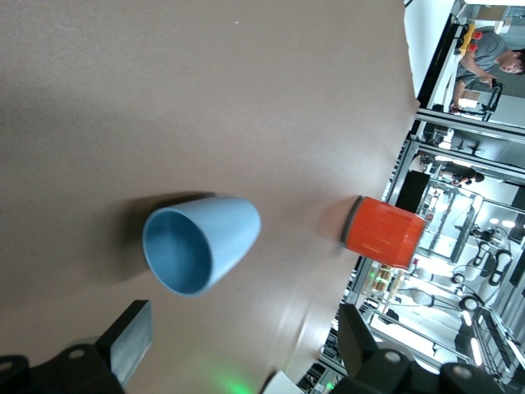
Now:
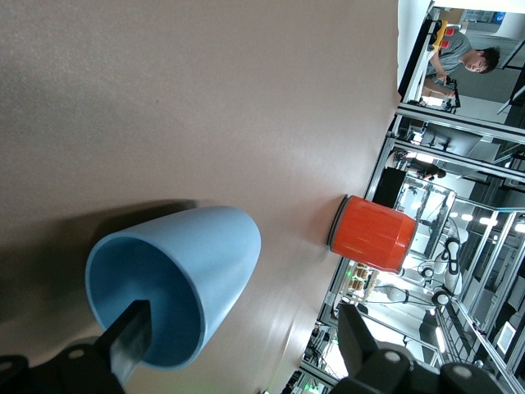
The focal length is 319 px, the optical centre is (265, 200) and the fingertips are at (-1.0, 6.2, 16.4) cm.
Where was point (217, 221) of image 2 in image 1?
[225, 205]
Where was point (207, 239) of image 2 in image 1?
[218, 218]
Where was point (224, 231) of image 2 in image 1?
[229, 212]
